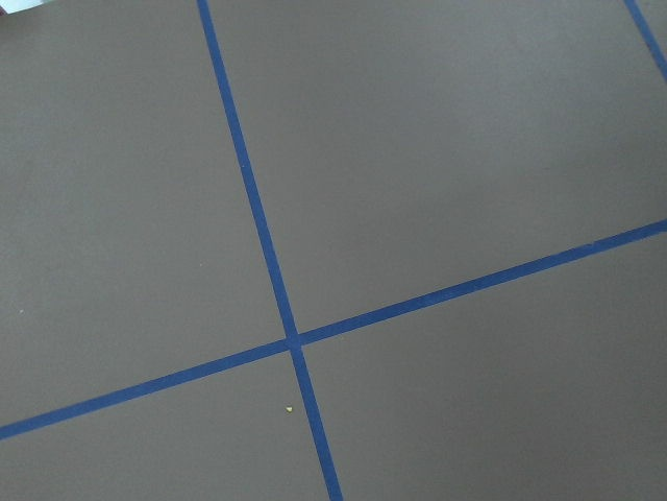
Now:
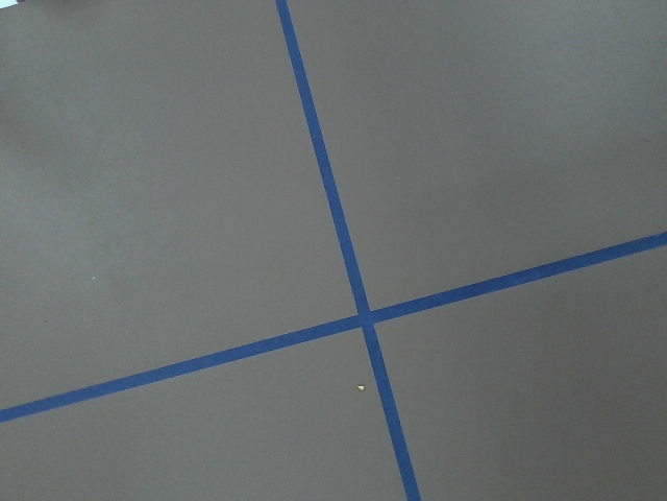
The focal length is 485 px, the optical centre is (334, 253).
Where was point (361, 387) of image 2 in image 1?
[289, 409]
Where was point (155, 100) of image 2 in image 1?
[85, 132]
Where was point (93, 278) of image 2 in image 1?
[21, 310]
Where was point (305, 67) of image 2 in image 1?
[233, 100]
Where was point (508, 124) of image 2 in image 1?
[423, 154]
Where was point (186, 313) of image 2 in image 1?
[116, 343]
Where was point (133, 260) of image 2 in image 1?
[63, 291]
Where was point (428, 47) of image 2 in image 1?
[349, 82]
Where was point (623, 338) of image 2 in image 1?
[530, 351]
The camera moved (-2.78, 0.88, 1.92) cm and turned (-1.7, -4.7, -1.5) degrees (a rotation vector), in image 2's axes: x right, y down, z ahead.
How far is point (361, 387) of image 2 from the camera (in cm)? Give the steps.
Same point in image 1: (289, 409)
Lens distortion: small
Corrected for the turn = (289, 409) rotated by (1.7, 4.7, 1.5) degrees = (325, 392)
Parallax in x = 325 - 361 = -36 px
Pixels from centre = 325 - 334 = -9 px
Depth = (focal length · move right - pixels from centre · move ahead) / parallax = (485 · (-2.78) - (-9) · 1.92) / (-36) = (-1348.3 - (-17.28)) / (-36) = -1331.02 / (-36) = 37.0 cm
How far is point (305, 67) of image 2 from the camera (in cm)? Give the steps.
Same point in image 1: (233, 100)
Lens distortion: small
Corrected for the turn = (233, 100) rotated by (1.7, 4.7, 1.5) degrees = (277, 84)
Parallax in x = 277 - 305 = -28 px
Pixels from centre = 277 - 334 = -57 px
Depth = (focal length · move right - pixels from centre · move ahead) / parallax = (485 · (-2.78) - (-57) · 1.92) / (-28) = (-1348.3 - (-109.44)) / (-28) = -1238.86 / (-28) = 44.2 cm
